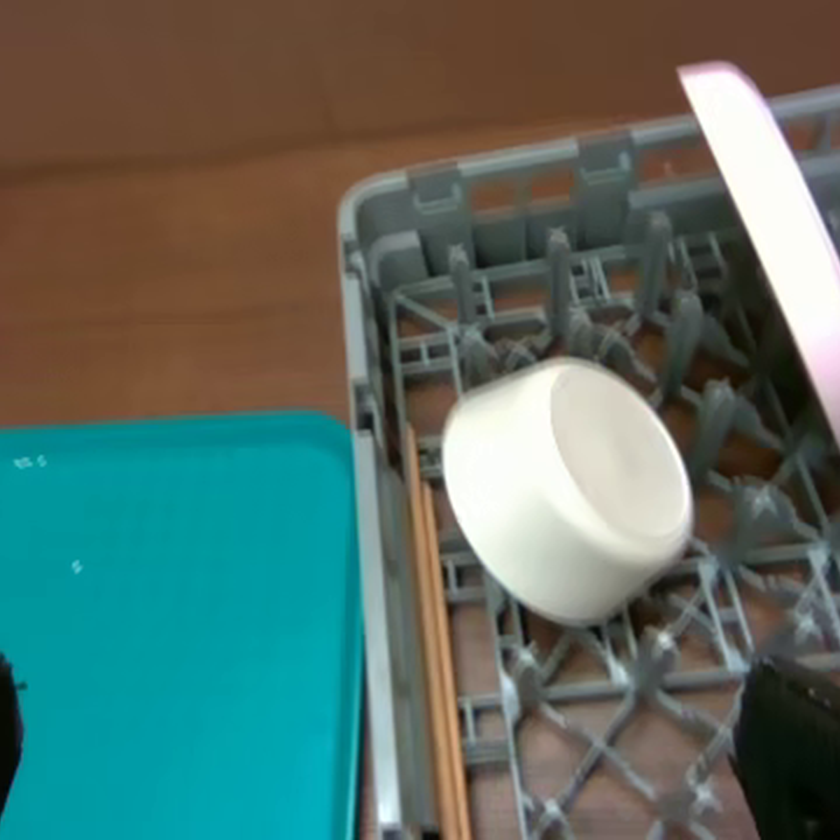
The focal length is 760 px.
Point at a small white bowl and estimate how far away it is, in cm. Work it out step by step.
Pixel: (565, 479)
Edge pixels: (514, 377), (624, 598)
Span in the image = √((624 - 514)² + (598 - 377)²) = 247 px
Real span ≈ 10.2 cm
Depth = focal length · real span / span in the image = 760 · 10.2 / 247 = 31.4 cm
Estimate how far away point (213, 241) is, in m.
0.579
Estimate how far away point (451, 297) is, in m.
0.489
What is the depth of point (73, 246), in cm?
60.9
